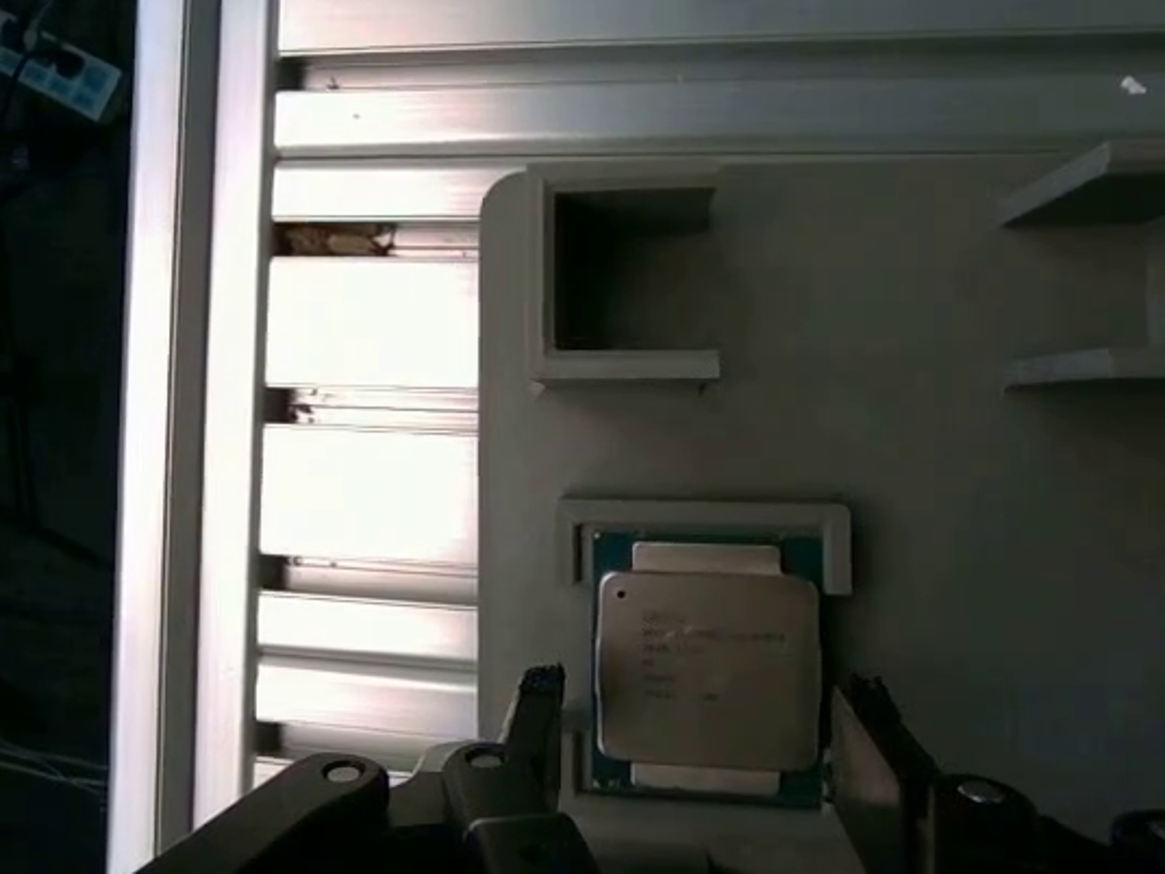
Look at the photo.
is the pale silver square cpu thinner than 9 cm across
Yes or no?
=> Yes.
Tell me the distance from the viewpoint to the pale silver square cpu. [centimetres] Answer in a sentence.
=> I'd say 14.7 cm.
